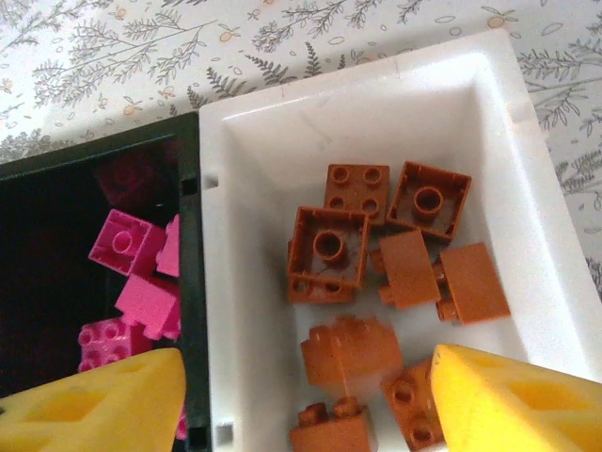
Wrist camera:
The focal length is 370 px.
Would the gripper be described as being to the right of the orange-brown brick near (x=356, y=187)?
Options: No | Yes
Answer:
No
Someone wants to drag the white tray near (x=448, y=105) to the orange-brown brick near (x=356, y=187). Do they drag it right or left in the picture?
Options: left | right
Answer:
left
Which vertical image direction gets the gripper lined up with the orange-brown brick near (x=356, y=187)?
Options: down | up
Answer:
up
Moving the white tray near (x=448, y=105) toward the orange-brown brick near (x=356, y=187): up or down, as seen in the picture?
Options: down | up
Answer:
down
